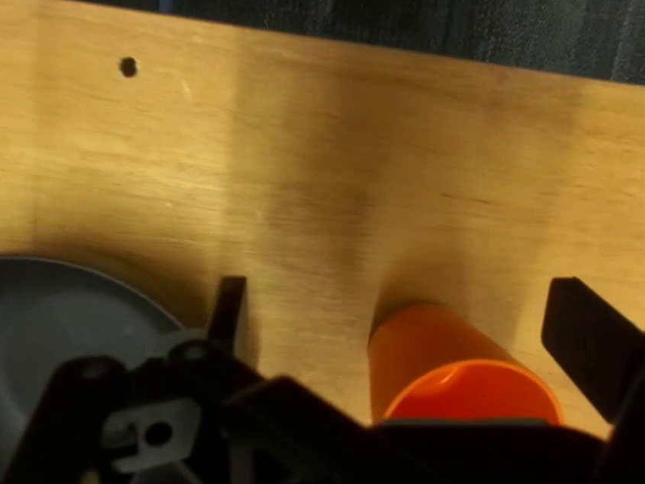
Question: The point at (454, 20) vs the wooden table seen at (339, 128), which is nearer the lens? Reply in plain English.
Answer: I'd say the wooden table seen at (339, 128).

Question: What's the range from the camera to the point at (276, 93)? Reply in plain English.
Answer: Maybe 27.2 centimeters.

Question: Report the depth value at the point at (66, 273). Reply in plain English.
Answer: Roughly 27.8 centimeters.

Question: Estimate depth: the point at (342, 172). Reply in plain English.
Answer: Somewhere near 28.6 centimeters.

Question: how far is the point at (342, 172) from the wooden table seen at (339, 128) in real life
Reply in plain English.
Answer: I'd say 2.2 centimeters.

Question: is the camera less than 10 centimeters away from the point at (507, 126)
(Y/N)
Answer: N

Question: Please report the distance between the lens and the point at (123, 38). Reply in plain English.
Answer: About 25.9 centimeters.

Question: depth from camera for the point at (167, 252)
Reply in plain English.
Answer: Roughly 29.1 centimeters from the viewpoint.

